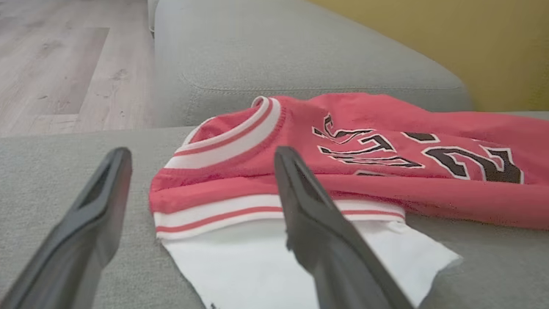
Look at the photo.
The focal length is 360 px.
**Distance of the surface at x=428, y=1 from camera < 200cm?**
yes

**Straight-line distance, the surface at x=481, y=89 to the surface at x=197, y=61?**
~53.9cm

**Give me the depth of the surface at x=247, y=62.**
Depth: 61.3cm.

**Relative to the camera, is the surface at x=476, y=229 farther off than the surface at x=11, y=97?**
no

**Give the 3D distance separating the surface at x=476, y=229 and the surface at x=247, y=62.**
About 44.1cm apart.

